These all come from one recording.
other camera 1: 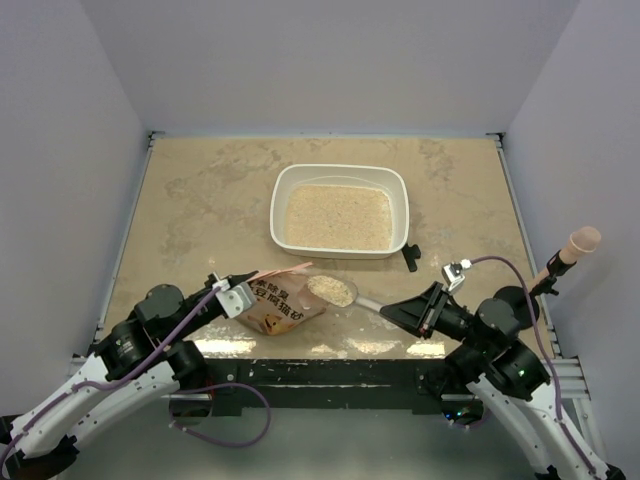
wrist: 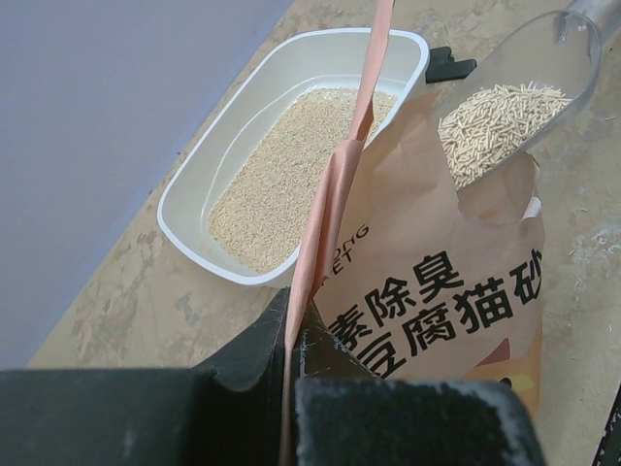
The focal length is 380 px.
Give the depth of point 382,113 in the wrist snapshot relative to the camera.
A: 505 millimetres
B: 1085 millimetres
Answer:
A
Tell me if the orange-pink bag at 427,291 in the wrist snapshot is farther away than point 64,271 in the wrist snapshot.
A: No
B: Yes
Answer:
A
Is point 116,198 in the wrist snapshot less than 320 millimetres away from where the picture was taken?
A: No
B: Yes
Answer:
A
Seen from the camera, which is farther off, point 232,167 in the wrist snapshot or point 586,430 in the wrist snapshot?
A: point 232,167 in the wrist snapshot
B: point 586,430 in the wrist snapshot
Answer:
A
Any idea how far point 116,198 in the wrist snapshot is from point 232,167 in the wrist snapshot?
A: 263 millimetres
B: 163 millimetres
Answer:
A
